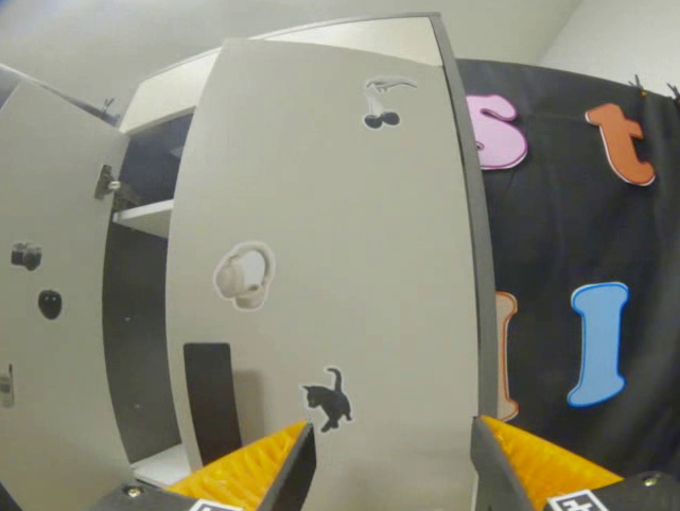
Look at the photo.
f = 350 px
Query: How far away does pixel (x=599, y=274) sit from the point where this was shot? Tell me briefly.
Result: The camera sees pixel (x=599, y=274) at a depth of 0.568 metres.
Query: Pixel (x=180, y=231) is how far from the camera? Tell me briefly.
Result: From the lens, pixel (x=180, y=231) is about 0.231 metres away.
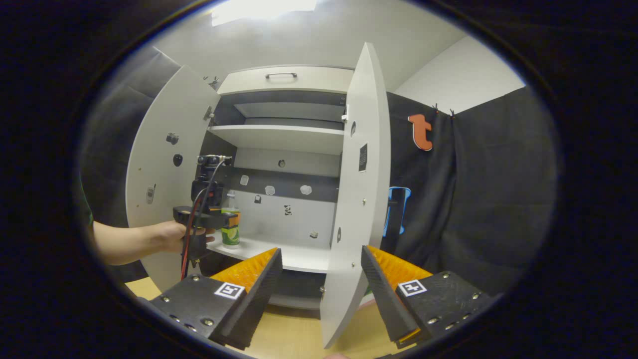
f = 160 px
Query: How far away does pixel (x=444, y=169) sit from the point where this was shot? Tell me briefly.
Result: The camera sees pixel (x=444, y=169) at a depth of 0.779 metres.
Query: Pixel (x=419, y=145) is how far from the camera? Tell me briefly.
Result: From the lens, pixel (x=419, y=145) is about 0.783 metres away.
